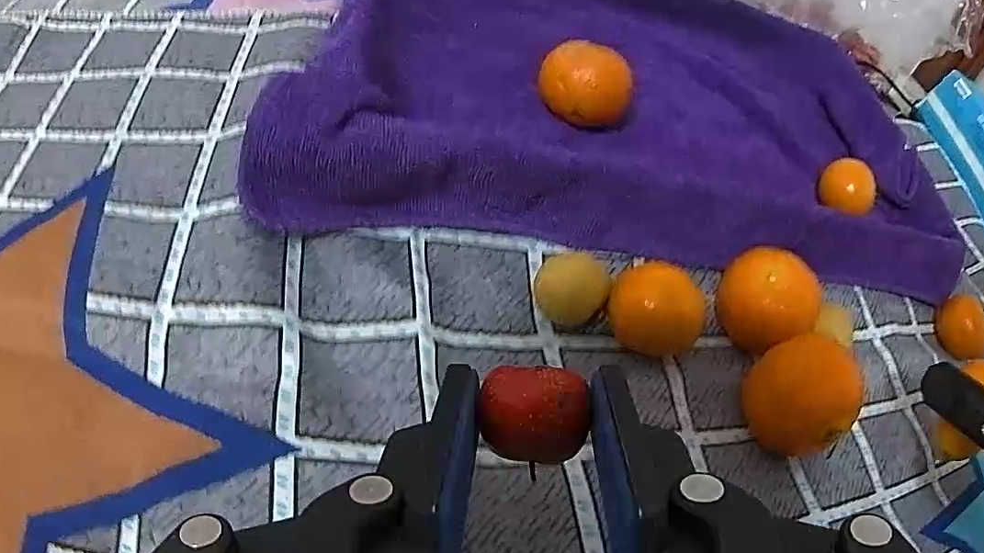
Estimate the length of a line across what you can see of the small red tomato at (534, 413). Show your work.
Real size ≈ 1.9 cm
Opposite edges: (532, 462), (536, 367)
Apparent size = sqrt((536 - 532)^2 + (462 - 367)^2) = 95 px
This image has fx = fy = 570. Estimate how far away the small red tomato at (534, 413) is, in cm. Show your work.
Distance from the camera = focal length * real size / apparent size = 570 * 1.9 / 95 = 11.4 cm
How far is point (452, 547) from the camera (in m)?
0.074
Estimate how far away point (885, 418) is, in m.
0.201
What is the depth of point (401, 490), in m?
0.076
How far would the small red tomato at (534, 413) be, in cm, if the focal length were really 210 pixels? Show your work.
Distance from the camera = focal length * real size / apparent size = 210 * 1.9 / 95 = 4.2 cm
